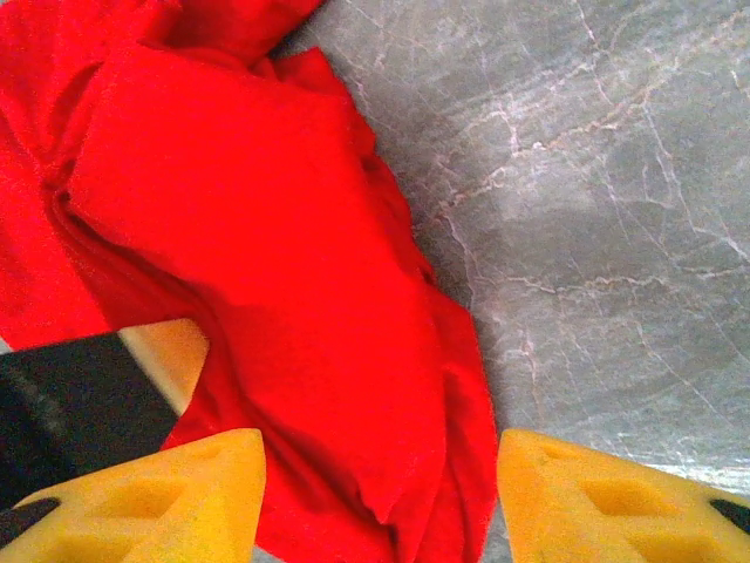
Sighting down the gripper, is the t-shirt at (270,270) within 20 millimeters of that line? no
